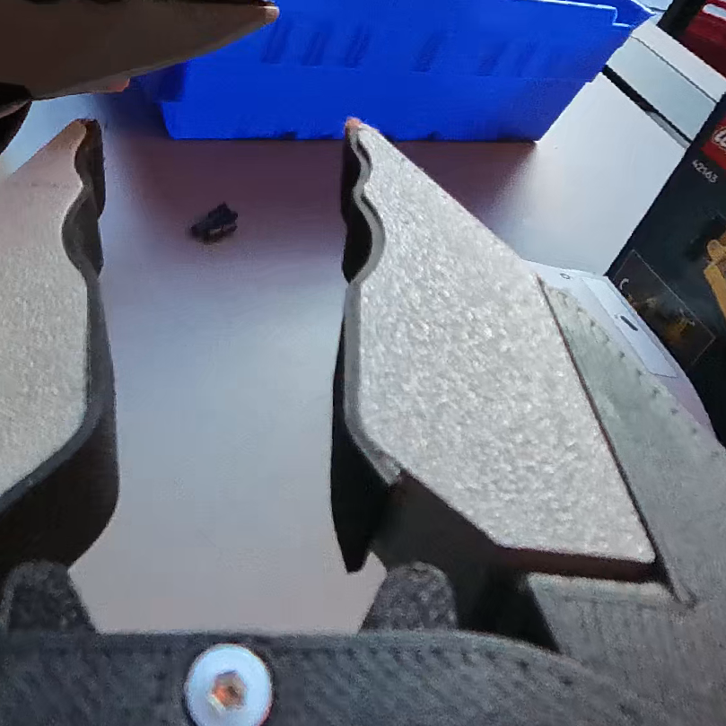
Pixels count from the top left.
Could you estimate how far the point at (301,347) is from the camera? [cm] Roughly is fine. Don't use digits.
Twenty-nine centimetres
How much extra depth does the point at (532,193) have over the point at (483,275)? [cm] Roughly is fine. Don't use digits.
Thirty-five centimetres
Please identify which of the point at (524,59) and the dark tabletop at (213,433) is nearest the camera.
The dark tabletop at (213,433)
Depth of the point at (46,286) from the viewer? [cm] Roughly is fine. Don't use digits.
Nine centimetres
Range to the point at (100,490)? [cm] Roughly is fine. Don't use digits.
Eight centimetres
